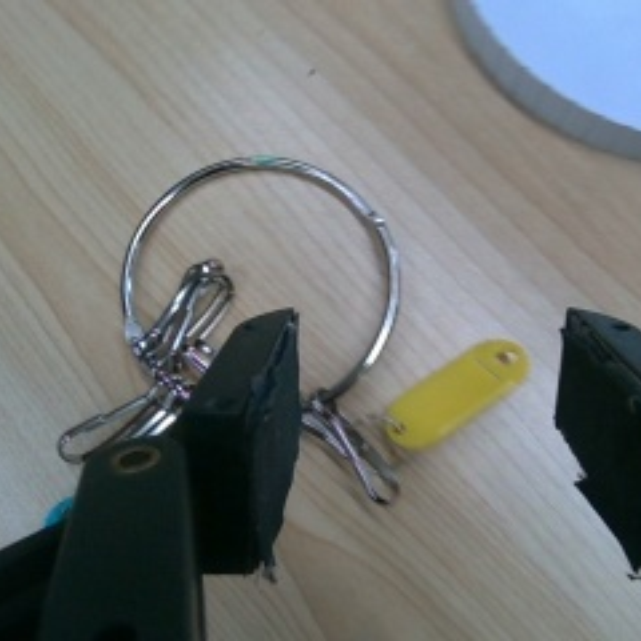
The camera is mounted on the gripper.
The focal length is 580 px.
**What's your best estimate of how long the yellow tag at (458, 393) is? Use a full sentence.**
The longest side of the yellow tag at (458, 393) is approximately 1.9 inches.

**How far into the scene is the yellow tag at (458, 393), counting from the camera? Use a full sentence.**
Seen from the camera, the yellow tag at (458, 393) lies at a depth of 6.7 inches.

